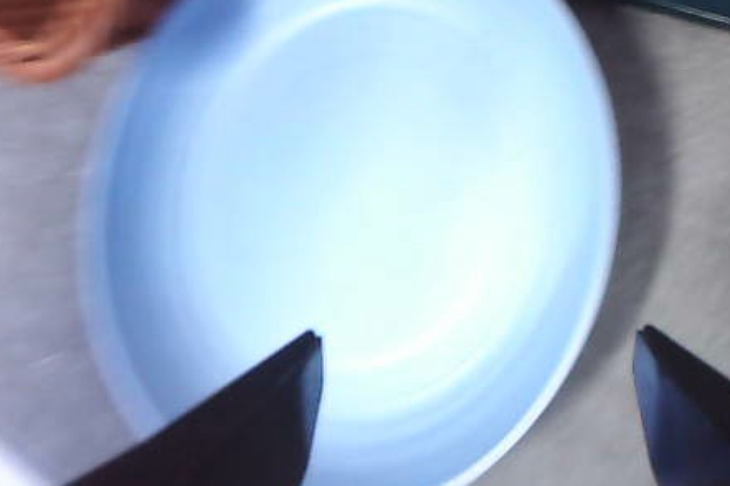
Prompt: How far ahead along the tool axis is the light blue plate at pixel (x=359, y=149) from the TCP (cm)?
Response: ~15.6 cm

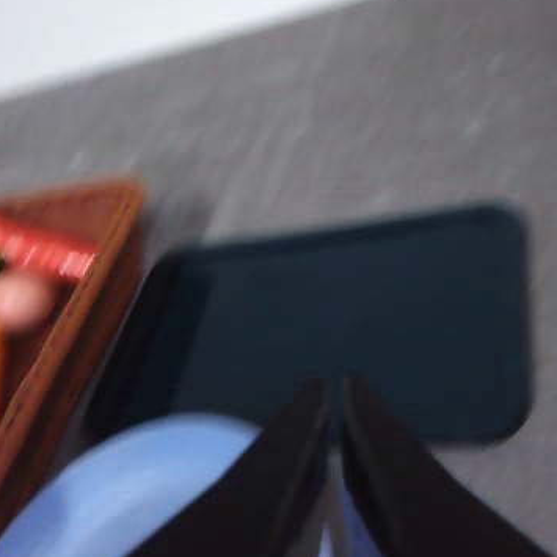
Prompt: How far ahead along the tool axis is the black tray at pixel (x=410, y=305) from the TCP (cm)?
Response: ~25.8 cm

